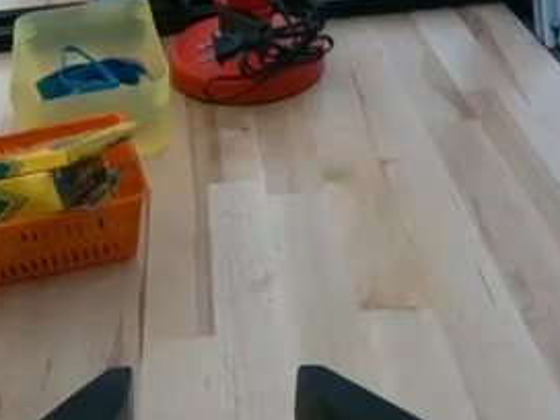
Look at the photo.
Please verify whether the lens is less than 100 cm from the spot at (188, 48).
Yes
How far does the camera sit from the spot at (9, 414)? Use a full sentence.
The depth at the spot at (9, 414) is 34.5 cm.
What's the distance from my viewpoint to the spot at (484, 145)? Use a full sentence.
Measured from the camera, the spot at (484, 145) is 55.9 cm away.
So how far away from us is the spot at (414, 262) in this picture? Use a full sentence.
Seen from the camera, the spot at (414, 262) lies at a depth of 45.1 cm.
Guess how far the spot at (167, 268) is from the lens. Use a full sentence.
The spot at (167, 268) lies at roughly 44.2 cm from the camera.
